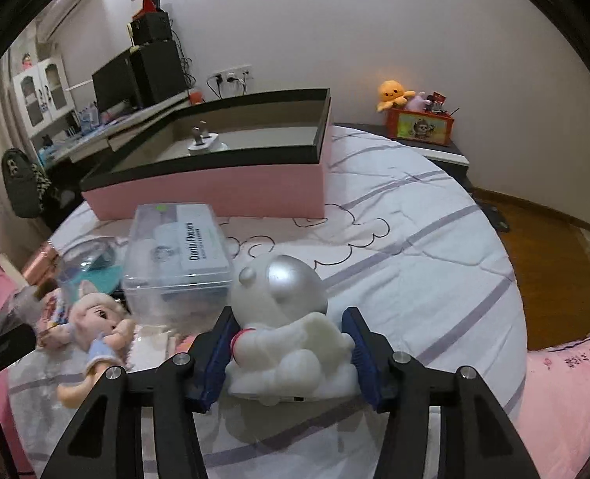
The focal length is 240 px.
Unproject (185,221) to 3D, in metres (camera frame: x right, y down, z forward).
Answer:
(-0.067, -0.012, 0.139)

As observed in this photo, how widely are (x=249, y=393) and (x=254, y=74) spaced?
1.410 m

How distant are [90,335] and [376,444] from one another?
14.5 centimetres

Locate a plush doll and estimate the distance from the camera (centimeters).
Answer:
(94,325), 8.6 centimeters

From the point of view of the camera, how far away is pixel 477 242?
0.140 meters

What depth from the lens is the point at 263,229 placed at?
0.568 ft

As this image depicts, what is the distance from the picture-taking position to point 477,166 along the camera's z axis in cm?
114.5

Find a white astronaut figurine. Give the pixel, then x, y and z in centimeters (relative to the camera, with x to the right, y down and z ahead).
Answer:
(290, 329), at (-0.1, 2.6, 6.7)

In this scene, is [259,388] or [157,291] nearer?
[259,388]

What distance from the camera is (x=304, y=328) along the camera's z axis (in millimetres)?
67

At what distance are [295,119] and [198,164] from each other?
0.718 ft

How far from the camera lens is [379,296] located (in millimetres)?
123

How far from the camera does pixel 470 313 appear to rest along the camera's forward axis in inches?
4.12

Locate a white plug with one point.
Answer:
[206,141]

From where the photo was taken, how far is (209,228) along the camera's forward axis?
137mm

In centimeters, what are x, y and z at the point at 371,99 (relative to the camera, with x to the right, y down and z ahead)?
(40.5, -74.1, 107.8)

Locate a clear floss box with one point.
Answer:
[177,251]

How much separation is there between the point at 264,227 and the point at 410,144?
1061 millimetres

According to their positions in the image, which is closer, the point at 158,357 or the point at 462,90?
the point at 158,357

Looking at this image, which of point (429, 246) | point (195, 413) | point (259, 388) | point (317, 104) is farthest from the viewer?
point (317, 104)

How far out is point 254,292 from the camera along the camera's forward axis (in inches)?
3.53
